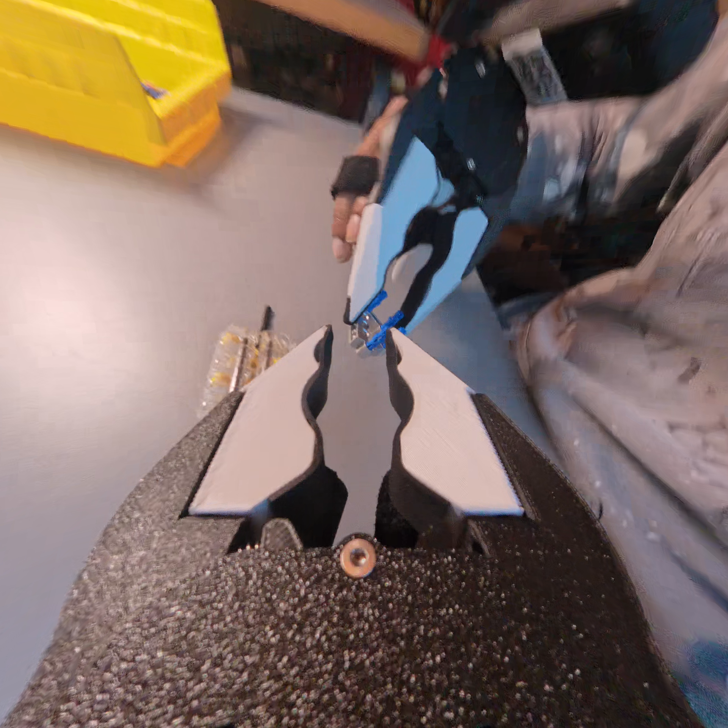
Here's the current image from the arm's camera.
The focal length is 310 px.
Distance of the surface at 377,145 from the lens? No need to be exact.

~19 centimetres

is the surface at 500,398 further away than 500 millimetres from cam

no

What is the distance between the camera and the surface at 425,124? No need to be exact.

~16 centimetres

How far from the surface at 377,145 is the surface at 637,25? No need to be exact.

~12 centimetres

